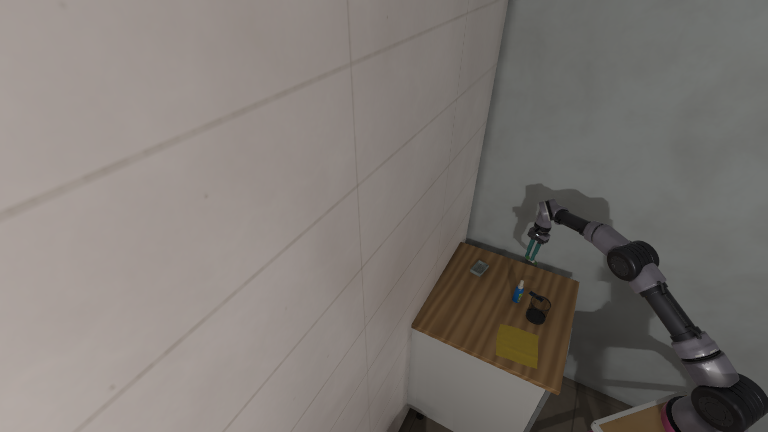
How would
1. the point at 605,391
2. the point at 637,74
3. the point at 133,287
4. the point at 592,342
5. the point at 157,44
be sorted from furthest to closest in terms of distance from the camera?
the point at 605,391 → the point at 592,342 → the point at 637,74 → the point at 133,287 → the point at 157,44

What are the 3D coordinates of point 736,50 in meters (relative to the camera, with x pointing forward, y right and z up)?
(1.153, 1.119, 0.525)

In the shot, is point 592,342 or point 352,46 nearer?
point 352,46

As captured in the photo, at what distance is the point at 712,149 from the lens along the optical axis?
1.319 metres

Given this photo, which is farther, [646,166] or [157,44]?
[646,166]

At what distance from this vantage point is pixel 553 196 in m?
1.711

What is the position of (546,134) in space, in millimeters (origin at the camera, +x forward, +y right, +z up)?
(1577, 705, 354)

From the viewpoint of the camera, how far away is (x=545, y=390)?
1.389 meters

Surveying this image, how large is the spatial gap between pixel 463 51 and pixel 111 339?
1.097 metres

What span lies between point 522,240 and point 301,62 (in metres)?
1.682

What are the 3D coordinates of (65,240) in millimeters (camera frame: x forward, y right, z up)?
(325, -285, -22)

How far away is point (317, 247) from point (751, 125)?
1.517 metres

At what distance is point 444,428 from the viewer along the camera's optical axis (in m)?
2.067

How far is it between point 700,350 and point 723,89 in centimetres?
86.3

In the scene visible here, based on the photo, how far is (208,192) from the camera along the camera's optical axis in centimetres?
44.5

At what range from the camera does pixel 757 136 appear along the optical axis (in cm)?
123.9

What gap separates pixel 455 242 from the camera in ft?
6.166

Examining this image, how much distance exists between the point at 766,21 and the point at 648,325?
1.364m

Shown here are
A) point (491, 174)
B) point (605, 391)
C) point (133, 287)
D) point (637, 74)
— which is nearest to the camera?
point (133, 287)

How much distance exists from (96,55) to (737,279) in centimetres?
212.9

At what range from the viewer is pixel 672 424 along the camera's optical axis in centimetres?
110.5

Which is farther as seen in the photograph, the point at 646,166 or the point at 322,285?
the point at 646,166

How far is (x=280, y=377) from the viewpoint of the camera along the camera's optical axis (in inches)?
28.69
